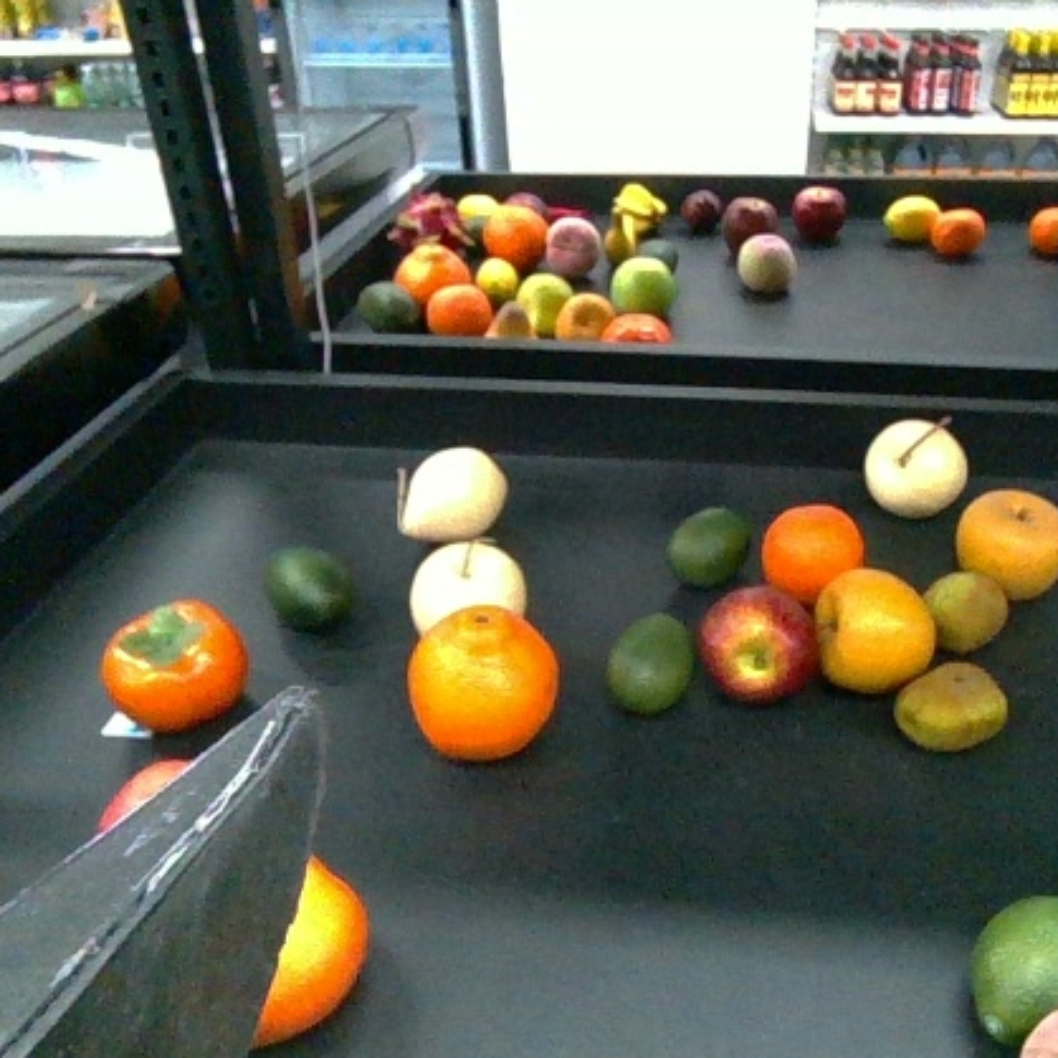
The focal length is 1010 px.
<question>Depth comparison between the red apple and the shelf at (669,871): which is farther? Answer in a sentence.</question>
<answer>Of the red apple and the shelf, the one with the larger depth is the red apple.</answer>
<question>Would the red apple go between two walls 5 cm apart?</question>
<answer>No.</answer>
<question>Where along the depth axis is the yellowish fruit, counting from the camera? Answer in a sentence.</question>
<answer>The distance from the camera to the yellowish fruit comes out to 75.0 cm.</answer>
<question>Find the real distance, not the image one, between the yellowish fruit at (970,611) and the shelf. Answer in a sentence.</question>
<answer>The distance of the yellowish fruit from the shelf is about 30.7 cm.</answer>
